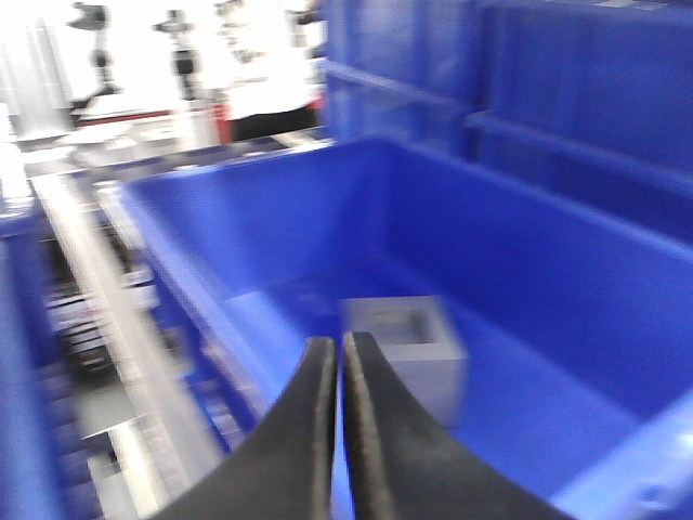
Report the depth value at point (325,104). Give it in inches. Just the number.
44.3
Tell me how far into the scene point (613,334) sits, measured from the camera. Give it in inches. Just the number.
18.5
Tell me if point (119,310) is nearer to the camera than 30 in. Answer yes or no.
yes
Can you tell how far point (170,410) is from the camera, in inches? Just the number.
18.0
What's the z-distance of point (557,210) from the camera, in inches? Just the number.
19.2
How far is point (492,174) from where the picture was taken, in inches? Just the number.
21.8
